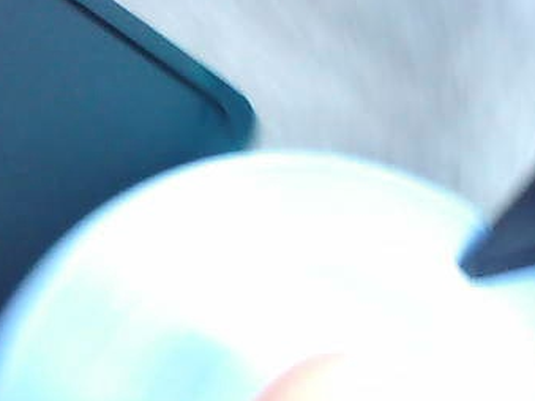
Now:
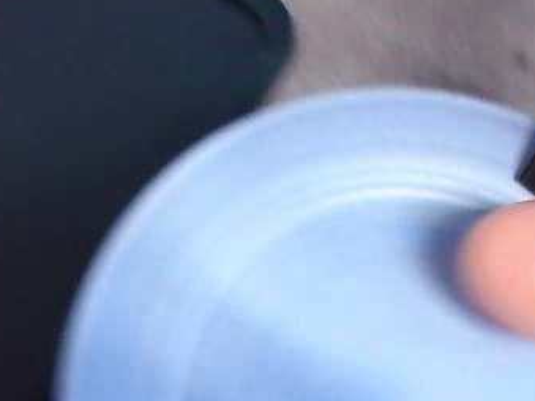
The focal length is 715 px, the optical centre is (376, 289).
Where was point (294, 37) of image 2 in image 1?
[255, 130]
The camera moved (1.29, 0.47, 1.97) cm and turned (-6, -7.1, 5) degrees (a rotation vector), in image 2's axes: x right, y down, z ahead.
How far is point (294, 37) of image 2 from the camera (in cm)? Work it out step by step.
Same point in image 1: (255, 130)
Lens distortion: small
Without the rotation = (255, 130) rotated by (6, 7.1, -5) degrees = (326, 60)
Disparity in x = 326 − 294 = 32 px
Pixels from centre = 326 − 376 = -50 px
Depth = (focal length × move right − pixels from centre × move ahead) ÷ disparity = (715 × 1.29 − (-50) × 1.97) ÷ 32 = (922.35 − (-98.5)) ÷ 32 = 1020.85 ÷ 32 = 31.9 cm
